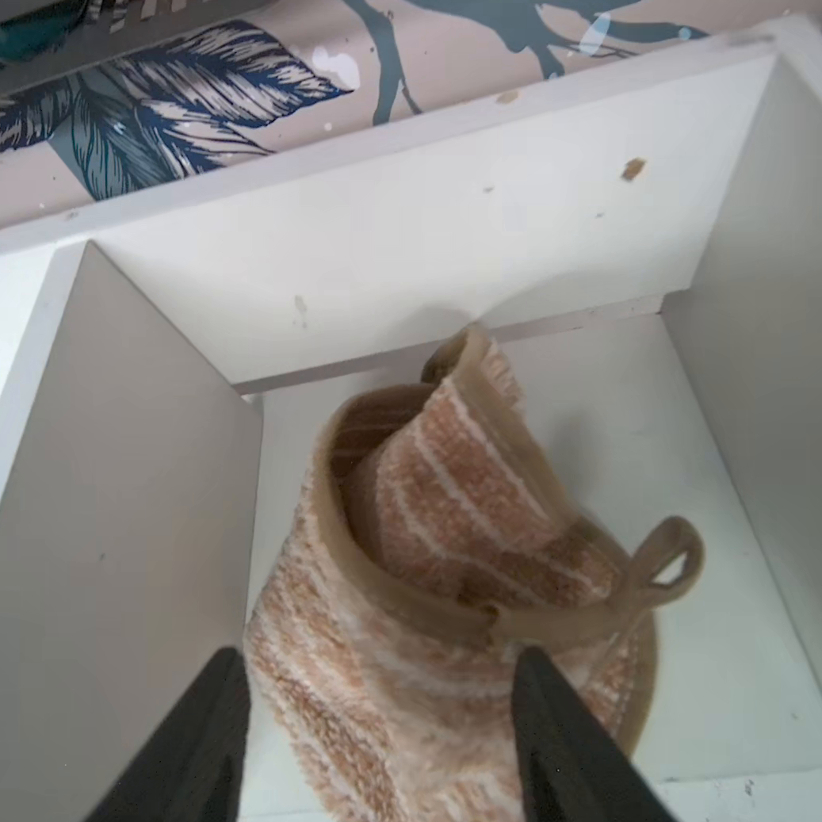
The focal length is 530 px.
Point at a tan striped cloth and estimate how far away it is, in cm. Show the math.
Pixel: (441, 563)
Endpoints: (304, 773), (566, 494)
Size in pixels = √((566 - 304)² + (773 - 494)²) = 383 px
Actual size ≈ 11.2 cm
Depth = focal length × actual size / size in pixels = 530 × 11.2 / 383 = 15.5 cm
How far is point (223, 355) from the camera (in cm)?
20.3
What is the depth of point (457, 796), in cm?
13.1
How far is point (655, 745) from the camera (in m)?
0.16
